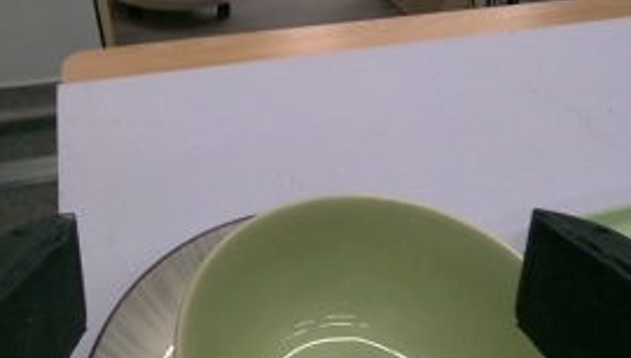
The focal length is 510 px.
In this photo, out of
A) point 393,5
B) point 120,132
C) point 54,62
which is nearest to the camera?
point 120,132

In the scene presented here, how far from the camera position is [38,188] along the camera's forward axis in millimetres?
1088

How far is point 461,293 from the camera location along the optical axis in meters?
0.20

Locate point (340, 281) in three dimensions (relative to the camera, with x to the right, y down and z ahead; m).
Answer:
(0.009, 0.042, 0.205)

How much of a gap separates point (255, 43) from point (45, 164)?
2.923 feet

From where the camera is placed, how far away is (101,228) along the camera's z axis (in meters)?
0.26

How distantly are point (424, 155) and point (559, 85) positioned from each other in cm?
16.0

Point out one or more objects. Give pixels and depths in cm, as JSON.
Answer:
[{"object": "bowl", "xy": [384, 335], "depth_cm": 21.2}]

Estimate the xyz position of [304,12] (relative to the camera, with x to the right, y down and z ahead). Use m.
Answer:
(-0.045, -0.597, 1.876)

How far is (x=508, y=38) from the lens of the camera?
0.48m

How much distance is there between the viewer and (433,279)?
20.0cm

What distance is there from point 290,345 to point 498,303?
0.262ft

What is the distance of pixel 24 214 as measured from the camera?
1.02m

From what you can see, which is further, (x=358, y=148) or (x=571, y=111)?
(x=571, y=111)

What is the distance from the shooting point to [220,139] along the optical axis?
0.33 meters

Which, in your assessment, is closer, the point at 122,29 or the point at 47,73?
the point at 47,73

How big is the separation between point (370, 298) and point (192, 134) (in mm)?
177

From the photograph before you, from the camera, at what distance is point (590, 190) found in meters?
0.33
